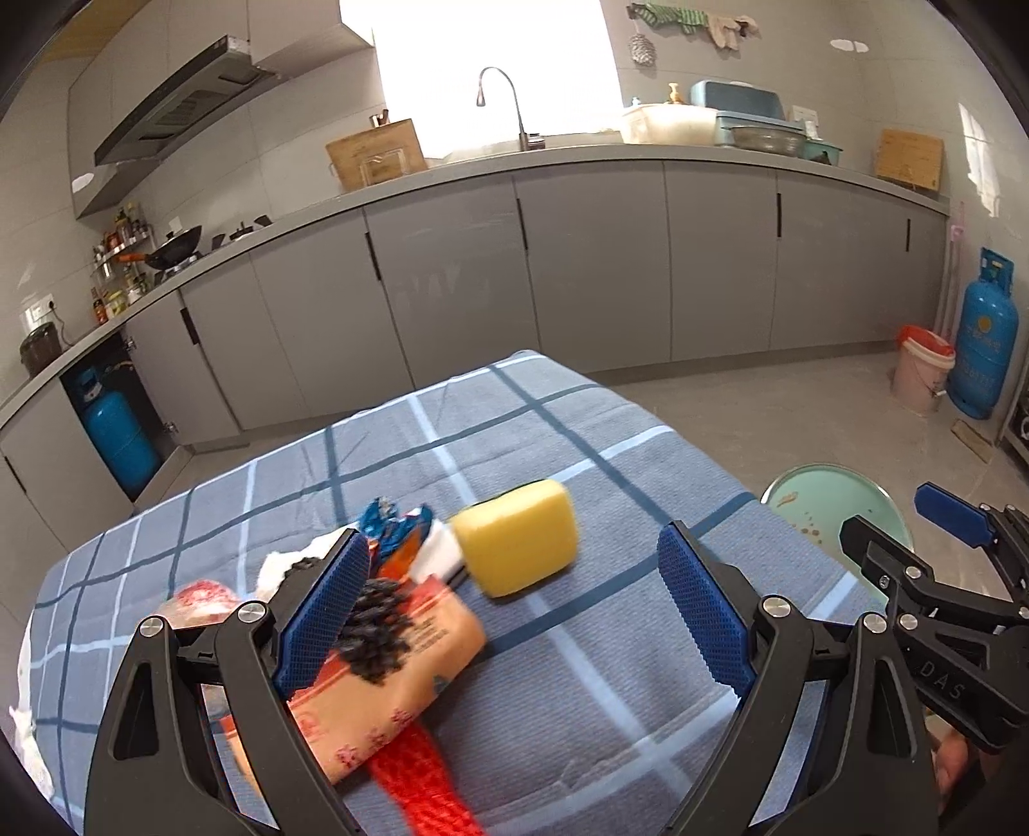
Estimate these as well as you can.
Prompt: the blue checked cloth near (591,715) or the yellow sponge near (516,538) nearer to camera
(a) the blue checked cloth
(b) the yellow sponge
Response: (a)

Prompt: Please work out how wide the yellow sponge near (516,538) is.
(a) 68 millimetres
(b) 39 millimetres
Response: (a)

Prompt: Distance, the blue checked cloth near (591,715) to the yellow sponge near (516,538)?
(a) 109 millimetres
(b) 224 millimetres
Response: (a)

